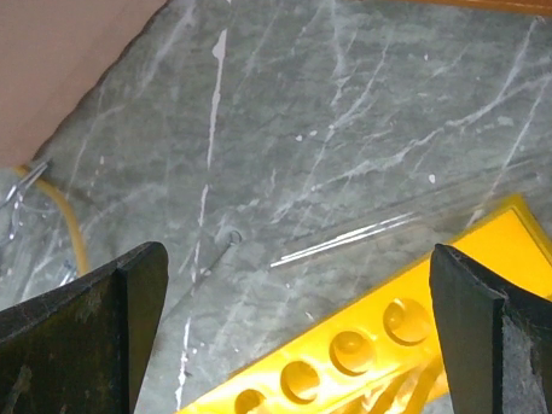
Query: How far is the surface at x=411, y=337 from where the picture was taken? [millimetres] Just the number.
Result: 238
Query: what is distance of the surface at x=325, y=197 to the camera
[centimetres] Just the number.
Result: 34.8
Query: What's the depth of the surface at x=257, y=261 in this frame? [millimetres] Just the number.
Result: 372
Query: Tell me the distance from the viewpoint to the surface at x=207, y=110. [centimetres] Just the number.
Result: 38.6
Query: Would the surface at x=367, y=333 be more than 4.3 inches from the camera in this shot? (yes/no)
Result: Yes
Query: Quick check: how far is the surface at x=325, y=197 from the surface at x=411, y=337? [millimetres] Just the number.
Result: 132
